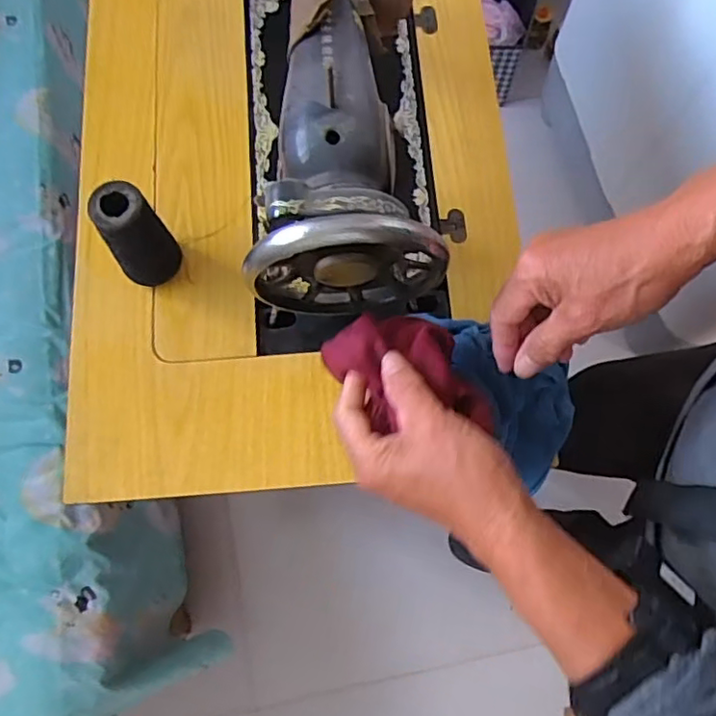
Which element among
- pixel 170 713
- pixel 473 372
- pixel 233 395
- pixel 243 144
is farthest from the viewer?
pixel 170 713

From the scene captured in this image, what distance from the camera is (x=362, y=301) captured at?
47.8cm

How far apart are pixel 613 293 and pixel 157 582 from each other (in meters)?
0.848

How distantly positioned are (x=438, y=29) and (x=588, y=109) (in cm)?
69.2

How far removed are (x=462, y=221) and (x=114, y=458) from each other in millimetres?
387

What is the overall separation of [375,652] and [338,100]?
3.520ft

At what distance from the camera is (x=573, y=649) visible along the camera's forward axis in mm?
305

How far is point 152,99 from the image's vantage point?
2.069 feet

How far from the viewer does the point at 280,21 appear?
0.659 m

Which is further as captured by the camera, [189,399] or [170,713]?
[170,713]

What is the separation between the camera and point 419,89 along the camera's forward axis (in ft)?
2.074

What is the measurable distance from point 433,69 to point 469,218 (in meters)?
0.181

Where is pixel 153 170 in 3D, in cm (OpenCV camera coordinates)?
(-20.3, -18.6, 60.7)

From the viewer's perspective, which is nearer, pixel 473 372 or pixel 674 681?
pixel 674 681

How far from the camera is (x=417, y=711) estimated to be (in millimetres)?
1159

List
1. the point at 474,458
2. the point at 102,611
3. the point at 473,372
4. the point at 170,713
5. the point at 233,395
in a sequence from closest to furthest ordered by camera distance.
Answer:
the point at 474,458 → the point at 473,372 → the point at 233,395 → the point at 102,611 → the point at 170,713

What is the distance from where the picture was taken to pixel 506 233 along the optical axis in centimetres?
57.1

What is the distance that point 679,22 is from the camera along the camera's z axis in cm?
91.5

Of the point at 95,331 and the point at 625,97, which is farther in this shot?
the point at 625,97

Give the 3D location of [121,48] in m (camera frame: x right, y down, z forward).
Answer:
(-0.256, -0.335, 0.660)

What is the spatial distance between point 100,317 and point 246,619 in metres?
0.831

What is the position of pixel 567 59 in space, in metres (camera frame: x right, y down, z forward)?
(0.437, -0.624, 1.274)

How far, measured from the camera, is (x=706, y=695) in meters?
0.279
